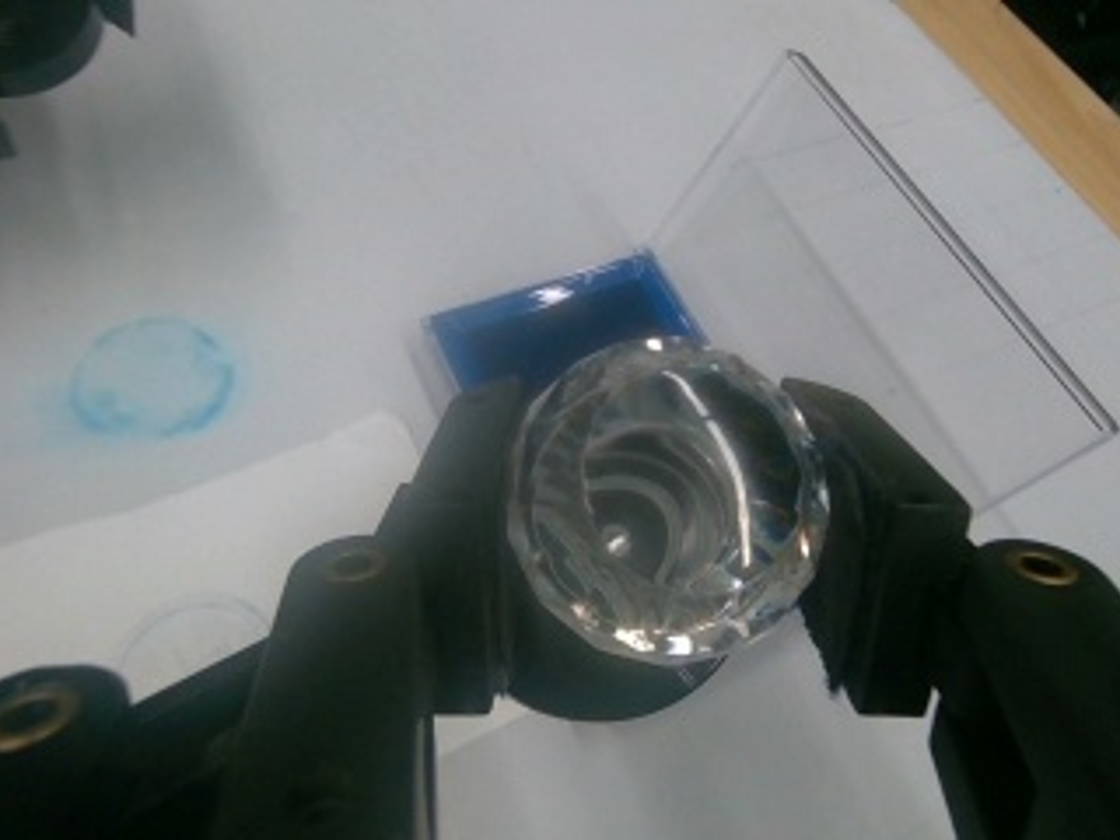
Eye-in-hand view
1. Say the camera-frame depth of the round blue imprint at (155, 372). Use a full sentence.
From the viewpoint of this photo, the round blue imprint at (155, 372) is 24.4 centimeters away.
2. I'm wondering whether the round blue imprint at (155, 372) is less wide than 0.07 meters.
yes
